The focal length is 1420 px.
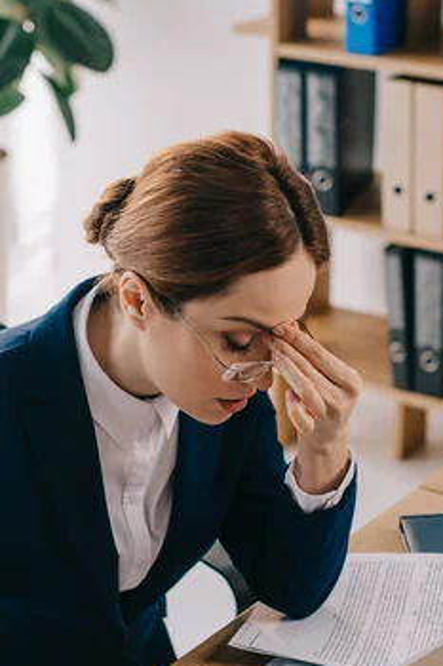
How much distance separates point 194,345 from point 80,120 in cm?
280

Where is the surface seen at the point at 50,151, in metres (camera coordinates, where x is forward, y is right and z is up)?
(4.62, -0.56, 0.59)

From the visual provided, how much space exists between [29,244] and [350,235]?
145cm

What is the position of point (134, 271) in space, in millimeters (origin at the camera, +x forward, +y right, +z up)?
(1357, -83, 59)

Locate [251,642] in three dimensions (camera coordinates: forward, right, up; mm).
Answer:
(1387, 30, -302)

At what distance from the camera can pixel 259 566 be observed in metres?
1.50

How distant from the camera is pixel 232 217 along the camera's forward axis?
4.29 ft

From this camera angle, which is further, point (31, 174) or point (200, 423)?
point (31, 174)

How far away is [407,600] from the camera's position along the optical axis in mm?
1432

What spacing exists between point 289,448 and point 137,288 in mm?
2134

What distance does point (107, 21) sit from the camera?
3.87 metres

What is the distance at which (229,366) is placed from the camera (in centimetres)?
134

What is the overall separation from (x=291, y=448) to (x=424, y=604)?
2023mm

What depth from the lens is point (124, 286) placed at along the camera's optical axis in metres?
1.36

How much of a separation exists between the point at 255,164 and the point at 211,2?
2.40 metres

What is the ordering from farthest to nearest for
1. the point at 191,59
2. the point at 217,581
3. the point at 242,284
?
1. the point at 191,59
2. the point at 217,581
3. the point at 242,284

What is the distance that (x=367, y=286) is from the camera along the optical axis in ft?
11.9

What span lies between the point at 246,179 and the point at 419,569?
45 cm

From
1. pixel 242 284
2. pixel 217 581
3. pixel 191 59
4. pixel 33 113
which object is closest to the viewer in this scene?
pixel 242 284

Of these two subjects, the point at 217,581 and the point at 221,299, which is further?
the point at 217,581

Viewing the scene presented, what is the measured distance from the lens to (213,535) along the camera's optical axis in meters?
1.56

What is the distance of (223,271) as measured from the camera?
1303mm

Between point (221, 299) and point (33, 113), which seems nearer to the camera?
point (221, 299)
